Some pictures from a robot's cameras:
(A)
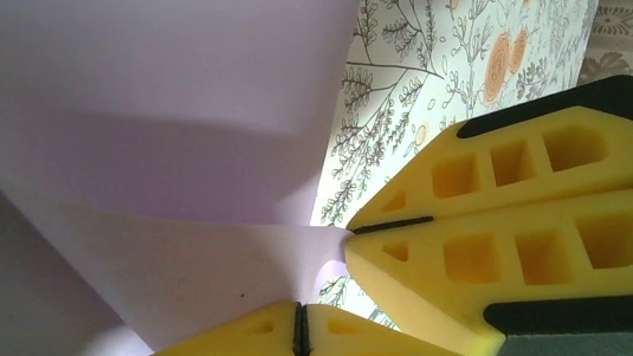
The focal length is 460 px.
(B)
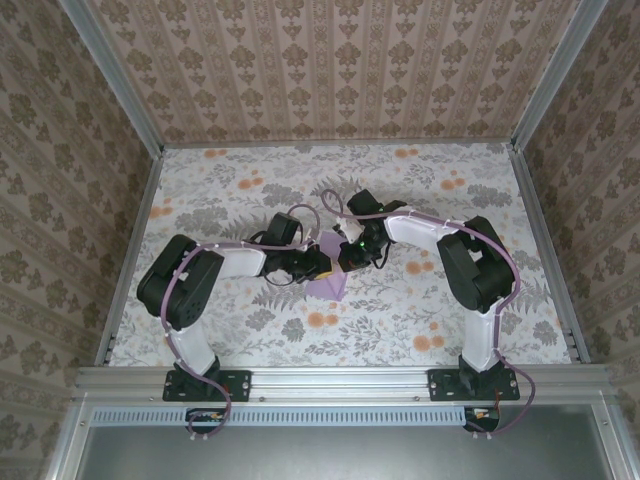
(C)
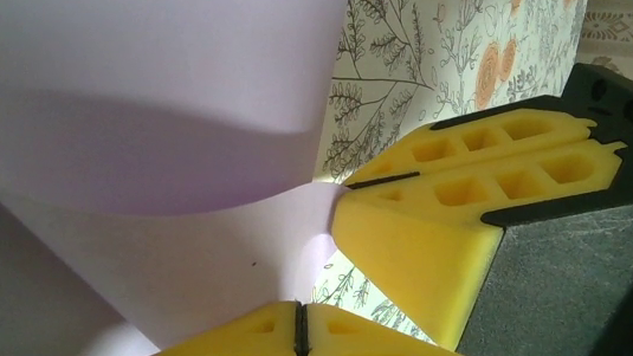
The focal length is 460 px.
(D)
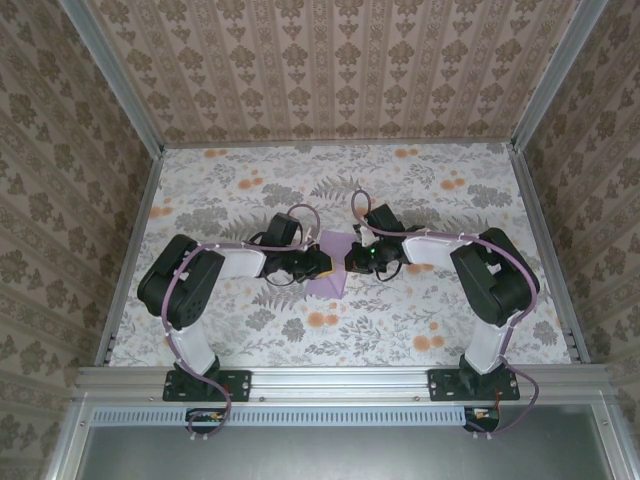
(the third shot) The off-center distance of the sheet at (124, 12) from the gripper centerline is 0.029 m left.
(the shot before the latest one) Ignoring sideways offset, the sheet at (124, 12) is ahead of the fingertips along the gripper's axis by 0.006 m.
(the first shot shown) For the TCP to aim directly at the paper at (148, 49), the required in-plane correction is 0.027 m left and 0.054 m up.
